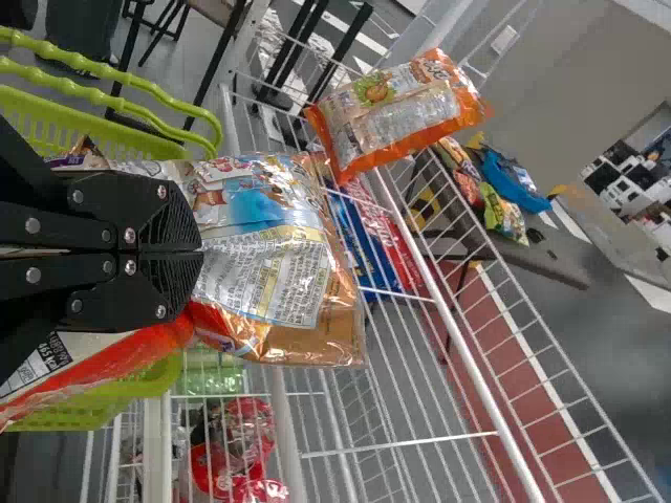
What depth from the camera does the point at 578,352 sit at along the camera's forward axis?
118.07 inches

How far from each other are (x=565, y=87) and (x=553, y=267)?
3.055 ft

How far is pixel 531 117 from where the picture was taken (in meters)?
1.953

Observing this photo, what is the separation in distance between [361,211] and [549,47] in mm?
1650

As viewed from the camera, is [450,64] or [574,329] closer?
[450,64]

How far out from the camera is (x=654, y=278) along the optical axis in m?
5.439

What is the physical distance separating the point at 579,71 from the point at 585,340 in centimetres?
221.6

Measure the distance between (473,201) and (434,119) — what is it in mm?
876

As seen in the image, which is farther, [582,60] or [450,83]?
[582,60]

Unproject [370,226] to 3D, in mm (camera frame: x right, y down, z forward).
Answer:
(43, -31, 581)

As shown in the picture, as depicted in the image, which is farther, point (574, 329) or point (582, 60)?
point (574, 329)

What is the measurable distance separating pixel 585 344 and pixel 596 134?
1.811 m

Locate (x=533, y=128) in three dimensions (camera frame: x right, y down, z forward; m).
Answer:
(0.939, -0.590, 1.999)

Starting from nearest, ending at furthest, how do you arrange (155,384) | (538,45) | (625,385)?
1. (155,384)
2. (538,45)
3. (625,385)

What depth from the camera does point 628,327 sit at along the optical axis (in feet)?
12.674

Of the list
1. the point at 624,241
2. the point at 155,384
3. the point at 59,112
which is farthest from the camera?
the point at 624,241

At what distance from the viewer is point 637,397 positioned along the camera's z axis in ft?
9.878

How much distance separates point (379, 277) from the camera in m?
0.538

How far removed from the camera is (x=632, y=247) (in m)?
5.586

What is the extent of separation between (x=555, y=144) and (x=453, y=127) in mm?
1847

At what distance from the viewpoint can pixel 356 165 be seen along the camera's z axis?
566 mm

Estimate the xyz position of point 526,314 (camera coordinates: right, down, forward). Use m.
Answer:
(1.336, 0.473, 2.946)

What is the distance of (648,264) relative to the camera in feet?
18.208
